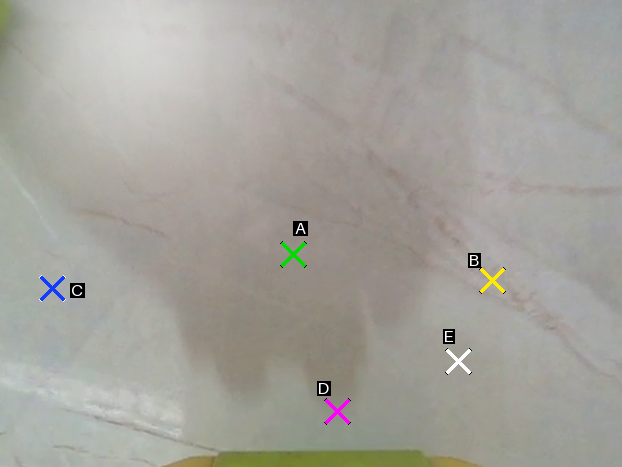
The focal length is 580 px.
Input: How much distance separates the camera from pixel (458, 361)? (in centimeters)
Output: 10.3
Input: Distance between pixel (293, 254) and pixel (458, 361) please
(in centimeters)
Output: 3.5
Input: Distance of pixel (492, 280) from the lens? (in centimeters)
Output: 10.2
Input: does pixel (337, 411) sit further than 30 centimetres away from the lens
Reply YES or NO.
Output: NO
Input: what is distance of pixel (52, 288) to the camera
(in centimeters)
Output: 10.7
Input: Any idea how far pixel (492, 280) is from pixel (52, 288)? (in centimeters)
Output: 8.0
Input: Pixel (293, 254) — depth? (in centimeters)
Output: 10.4
